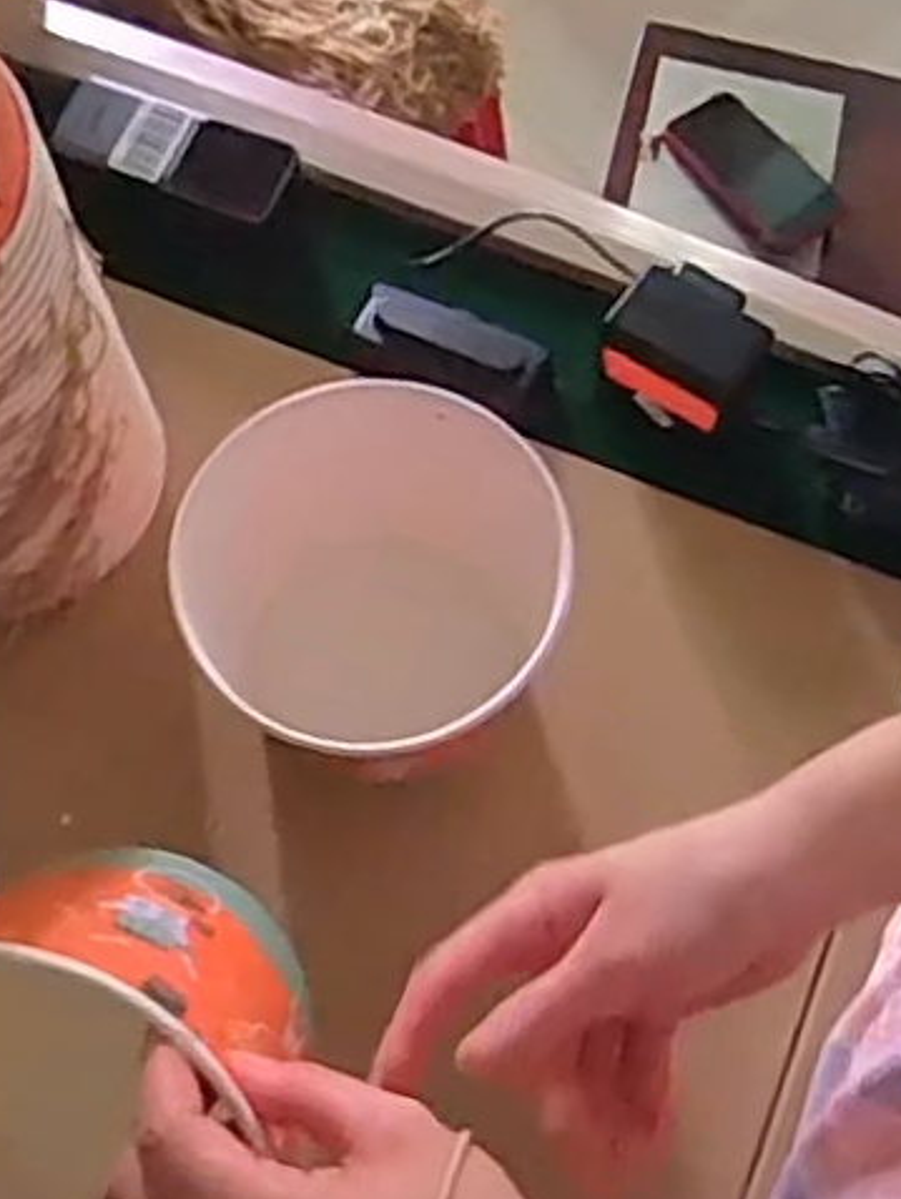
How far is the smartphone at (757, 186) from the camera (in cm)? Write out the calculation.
Edges: (686, 110), (818, 241)
Actual size parallel to the image plane ≈ 15.5 cm
Apparent size = √((818 − 686)² + (241 − 110)²) = 186 px
Focal length ≈ 1410 px
Depth = focal length × actual size / apparent size = 1410 × 15.5 / 186 = 117.5 cm
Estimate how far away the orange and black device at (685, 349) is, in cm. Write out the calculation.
Edges: (615, 302), (742, 397)
Actual size parallel to the image plane ≈ 8.1 cm
Apparent size = √((742 − 615)² + (397 − 302)²) = 159 px
Depth = focal length × actual size / apparent size = 1410 × 8.1 / 159 = 71.8 cm
